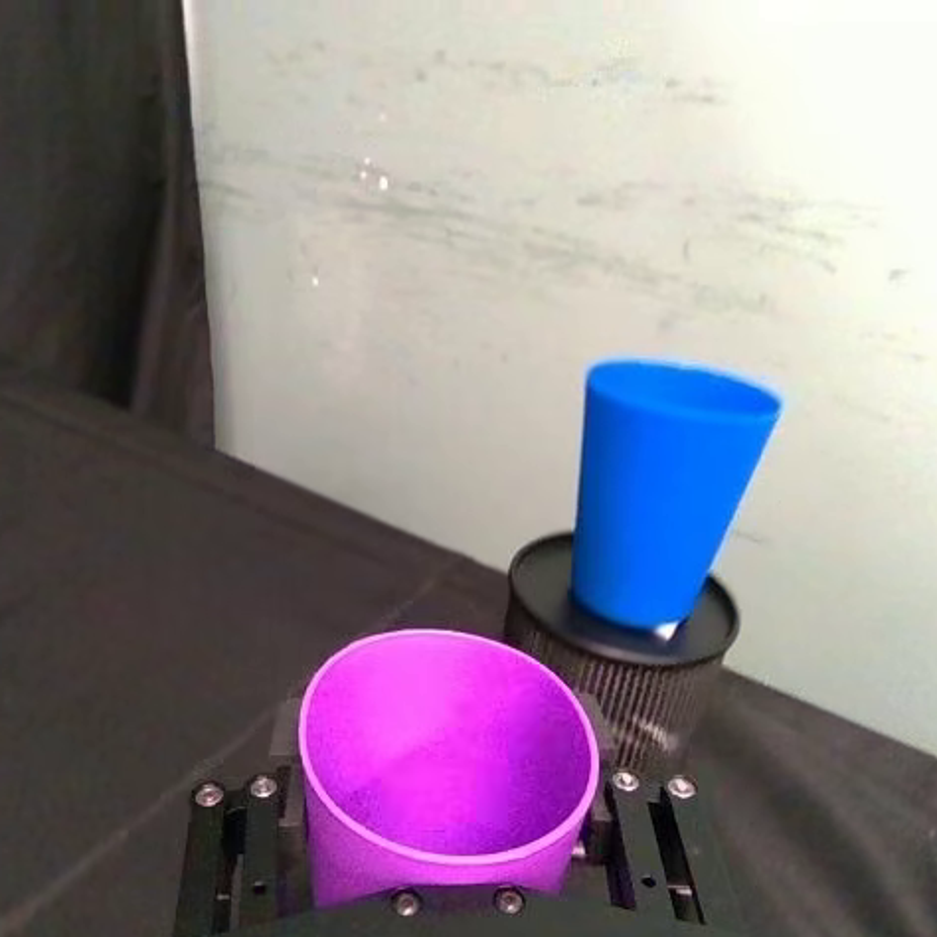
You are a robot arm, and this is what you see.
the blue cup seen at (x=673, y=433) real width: 2.0 inches
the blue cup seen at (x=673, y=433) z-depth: 9.3 inches
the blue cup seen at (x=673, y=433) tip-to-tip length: 3.7 inches
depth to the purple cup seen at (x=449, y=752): 6.6 inches
